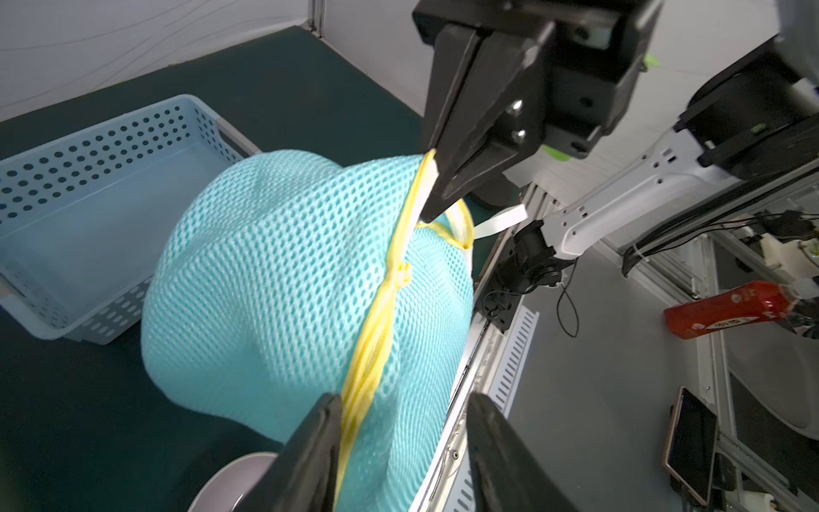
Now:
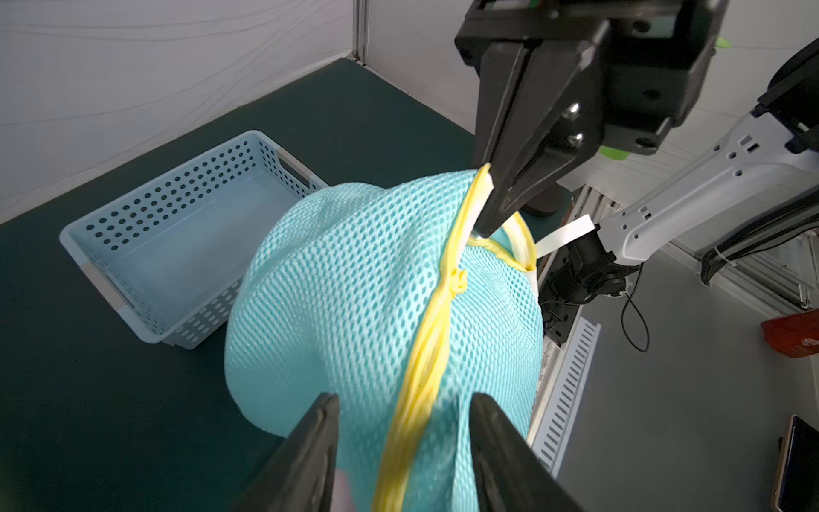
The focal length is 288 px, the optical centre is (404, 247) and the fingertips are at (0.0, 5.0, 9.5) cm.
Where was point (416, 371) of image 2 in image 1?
[361, 361]
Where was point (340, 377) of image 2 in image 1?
[282, 370]
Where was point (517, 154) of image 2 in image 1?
[461, 143]
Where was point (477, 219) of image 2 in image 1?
[423, 208]
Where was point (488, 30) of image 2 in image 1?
[445, 10]
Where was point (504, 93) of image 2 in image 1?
[454, 79]
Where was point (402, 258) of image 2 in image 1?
[348, 251]
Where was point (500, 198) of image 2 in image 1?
[443, 185]
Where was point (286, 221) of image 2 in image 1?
[212, 194]
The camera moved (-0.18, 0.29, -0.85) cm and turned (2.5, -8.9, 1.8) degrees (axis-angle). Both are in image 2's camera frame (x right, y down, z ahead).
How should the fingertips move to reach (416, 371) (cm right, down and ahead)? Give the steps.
Match in image 1: (361, 361)
Lens distortion: small
With the camera's turn undone = (361, 361) rotated by (-2.5, 8.9, -1.8) degrees = (409, 375)
Parallax in x = 409 − 416 = -7 px, too small to triangulate
Depth by eye ≈ 9.4 cm
Right of the camera ≈ 0.4 cm
Down from the camera ≈ 3.8 cm
Offset = (right, down, depth) − fingertips = (0.4, 3.8, 9.4) − (0.0, 5.0, 9.5) = (0.4, -1.2, -0.1) cm
If I closed now, would that point be between the fingertips? maybe
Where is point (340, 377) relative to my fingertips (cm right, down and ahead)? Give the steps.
Match in image 1: (282, 370)
Lens distortion: small
With the camera's turn undone = (282, 370) rotated by (-2.5, 8.9, -1.8) degrees = (334, 381)
Parallax in x = 334 − 340 = -6 px, too small to triangulate
Depth by eye ≈ 10.3 cm
Right of the camera ≈ -2.3 cm
Down from the camera ≈ 4.4 cm
Offset = (right, down, depth) − fingertips = (-2.3, 4.4, 10.3) − (0.0, 5.0, 9.5) = (-2.3, -0.6, 0.8) cm
If I closed now, would that point be between the fingertips? maybe
